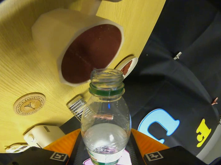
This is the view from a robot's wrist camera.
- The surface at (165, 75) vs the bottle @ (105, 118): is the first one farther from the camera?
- Yes
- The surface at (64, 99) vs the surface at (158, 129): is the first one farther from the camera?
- No
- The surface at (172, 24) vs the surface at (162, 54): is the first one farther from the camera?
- No
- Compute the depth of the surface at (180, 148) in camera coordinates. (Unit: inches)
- 2.3 inches
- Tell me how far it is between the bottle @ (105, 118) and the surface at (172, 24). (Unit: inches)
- 38.0 inches
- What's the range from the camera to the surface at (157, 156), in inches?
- 2.3 inches
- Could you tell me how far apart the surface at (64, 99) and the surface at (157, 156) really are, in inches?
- 13.5 inches
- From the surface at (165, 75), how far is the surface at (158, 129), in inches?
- 19.8 inches
